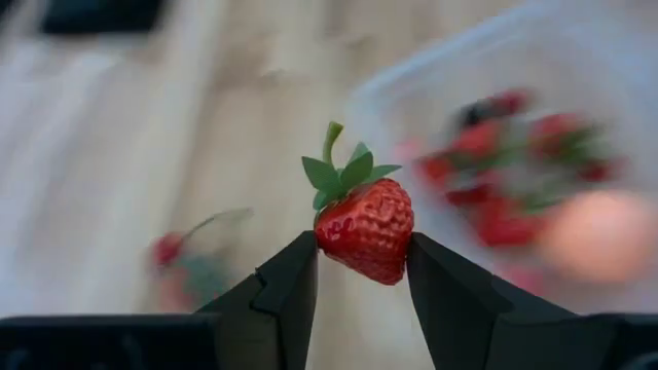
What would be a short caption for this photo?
Strawberry held in a black gripper
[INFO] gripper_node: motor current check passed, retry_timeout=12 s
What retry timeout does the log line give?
12 s
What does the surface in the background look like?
A pale, light-wood-coloured surface, out of focus
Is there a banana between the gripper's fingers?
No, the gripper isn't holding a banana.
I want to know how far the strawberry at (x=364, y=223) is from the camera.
9.7 cm
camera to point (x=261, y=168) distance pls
23.0 cm
